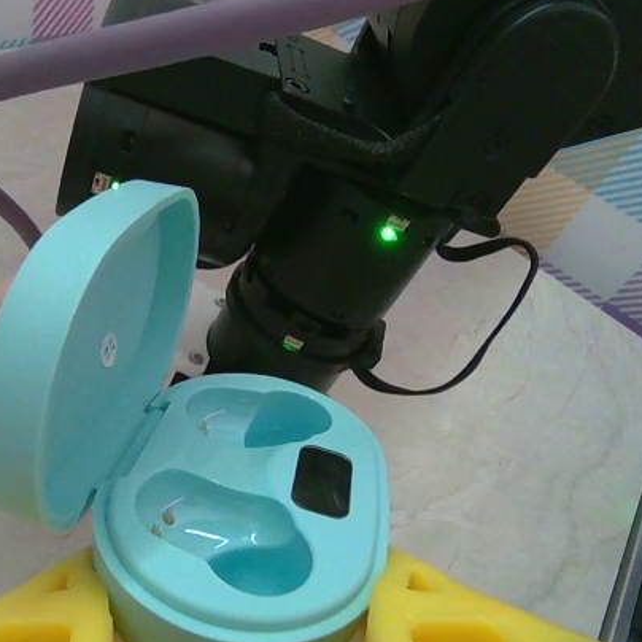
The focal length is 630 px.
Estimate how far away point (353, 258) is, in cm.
19.9
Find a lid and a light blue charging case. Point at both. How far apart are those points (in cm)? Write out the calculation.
Lid: at (108, 320), depth ≈ 8.9 cm
Light blue charging case: at (204, 467), depth ≈ 9.0 cm
Gap in the image plane ≈ 2.5 cm
Depth gap = 9.0 - 8.9 = 0.1 cm
Distance = √(gap in the image plane² + depth gap²) = √(2.5² + 0.1²) = 2.5 cm
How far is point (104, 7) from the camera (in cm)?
74.0
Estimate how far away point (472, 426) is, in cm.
46.3
